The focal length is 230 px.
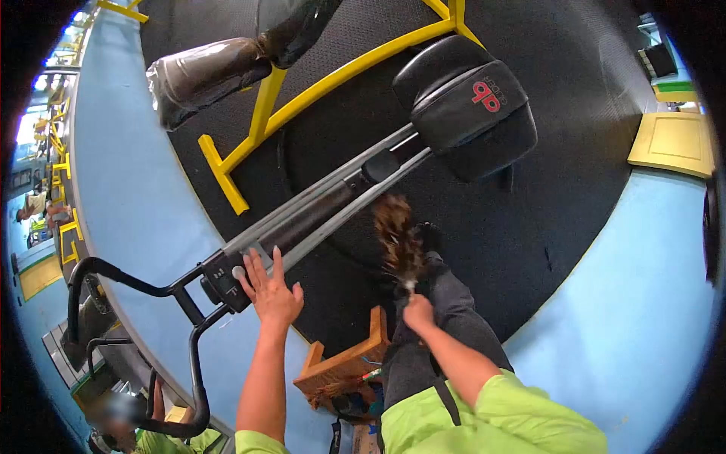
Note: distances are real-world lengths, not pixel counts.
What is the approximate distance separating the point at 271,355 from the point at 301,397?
0.738 metres

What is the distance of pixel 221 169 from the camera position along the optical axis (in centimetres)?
87.1

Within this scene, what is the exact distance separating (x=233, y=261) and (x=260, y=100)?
1.773 feet

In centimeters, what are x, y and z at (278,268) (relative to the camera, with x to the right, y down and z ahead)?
(-16.9, 7.6, 42.9)

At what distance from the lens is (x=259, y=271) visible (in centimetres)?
41.4

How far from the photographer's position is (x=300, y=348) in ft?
3.340

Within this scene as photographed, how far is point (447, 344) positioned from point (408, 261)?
10.64 inches

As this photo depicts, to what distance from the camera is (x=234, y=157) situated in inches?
34.12

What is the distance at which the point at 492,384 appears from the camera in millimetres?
253

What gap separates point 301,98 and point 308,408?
1.312m

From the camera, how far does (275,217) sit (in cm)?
56.1

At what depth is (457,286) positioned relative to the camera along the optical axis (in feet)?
2.362

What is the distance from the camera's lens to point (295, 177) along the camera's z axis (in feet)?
6.676

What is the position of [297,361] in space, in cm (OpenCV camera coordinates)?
(-31.3, 61.8, 94.0)

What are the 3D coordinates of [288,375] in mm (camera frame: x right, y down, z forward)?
(-337, 646, 850)

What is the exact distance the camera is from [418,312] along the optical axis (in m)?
0.524
